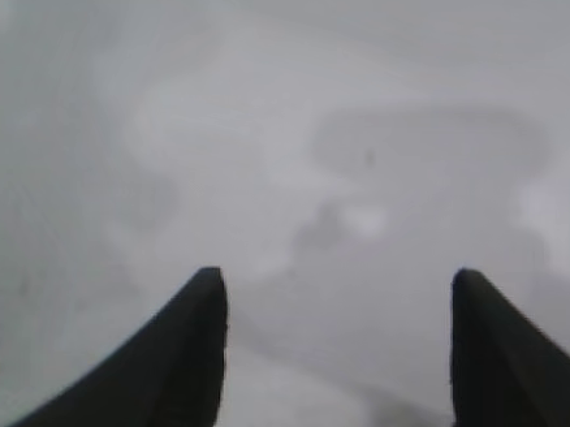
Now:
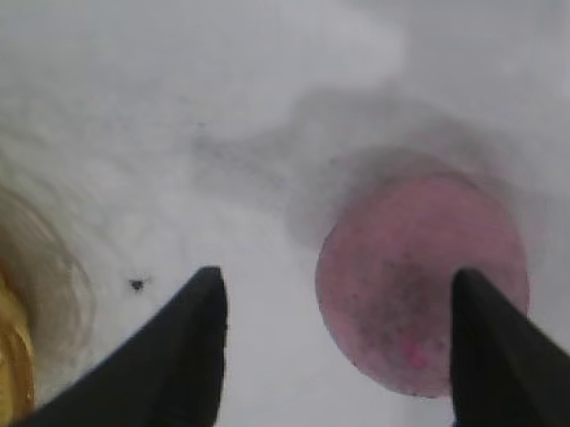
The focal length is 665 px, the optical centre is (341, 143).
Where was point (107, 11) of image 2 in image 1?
hidden
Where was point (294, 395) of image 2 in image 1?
out of view
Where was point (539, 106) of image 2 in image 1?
out of view
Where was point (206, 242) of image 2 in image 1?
out of view
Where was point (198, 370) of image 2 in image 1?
on the gripper
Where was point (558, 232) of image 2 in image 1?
out of view
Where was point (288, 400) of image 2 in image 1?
out of view
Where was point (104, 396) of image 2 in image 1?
on the gripper
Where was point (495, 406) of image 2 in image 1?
on the gripper
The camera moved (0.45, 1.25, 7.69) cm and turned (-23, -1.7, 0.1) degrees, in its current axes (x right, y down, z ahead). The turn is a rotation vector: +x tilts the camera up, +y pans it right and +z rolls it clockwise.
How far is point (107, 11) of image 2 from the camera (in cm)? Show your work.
Same point in image 1: hidden, so can't triangulate
Estimated depth ≈ 21.7 cm
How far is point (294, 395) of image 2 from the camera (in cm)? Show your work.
Same point in image 1: out of view, so can't triangulate
Estimated depth ≈ 24.3 cm
